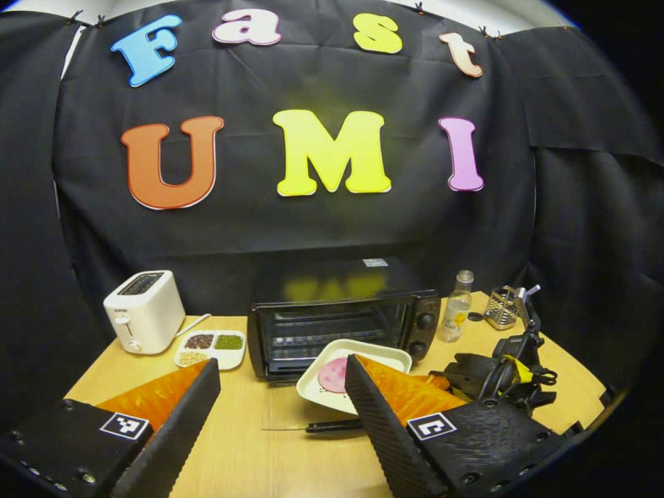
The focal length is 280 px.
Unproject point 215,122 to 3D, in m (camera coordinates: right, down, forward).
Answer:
(-0.311, -0.406, 0.625)

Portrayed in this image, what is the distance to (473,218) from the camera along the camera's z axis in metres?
0.870

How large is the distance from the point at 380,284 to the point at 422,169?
1.694ft

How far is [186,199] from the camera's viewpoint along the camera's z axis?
0.654m

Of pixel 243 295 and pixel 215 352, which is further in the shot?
pixel 243 295

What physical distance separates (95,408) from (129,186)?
0.765 meters

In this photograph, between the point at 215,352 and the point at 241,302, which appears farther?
the point at 241,302

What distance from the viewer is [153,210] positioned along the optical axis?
62.6 cm

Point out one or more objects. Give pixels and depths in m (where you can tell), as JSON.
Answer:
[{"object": "black electric oven", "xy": [341, 323], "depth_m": 0.587}, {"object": "wire holder", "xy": [501, 308]}, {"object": "white toaster", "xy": [143, 311], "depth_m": 0.425}, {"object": "small bottle", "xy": [456, 317], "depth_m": 0.545}, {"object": "white tray", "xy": [370, 354]}]

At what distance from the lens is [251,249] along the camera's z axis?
0.738 m

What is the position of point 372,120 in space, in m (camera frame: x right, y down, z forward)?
(0.138, -0.438, 0.726)

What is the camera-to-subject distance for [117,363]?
0.402m

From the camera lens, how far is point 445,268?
900 millimetres

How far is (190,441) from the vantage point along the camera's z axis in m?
0.075

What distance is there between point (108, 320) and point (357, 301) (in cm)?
81.2

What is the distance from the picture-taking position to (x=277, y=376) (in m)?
0.439

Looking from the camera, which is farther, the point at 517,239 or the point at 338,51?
the point at 517,239

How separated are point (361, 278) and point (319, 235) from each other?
0.998 ft
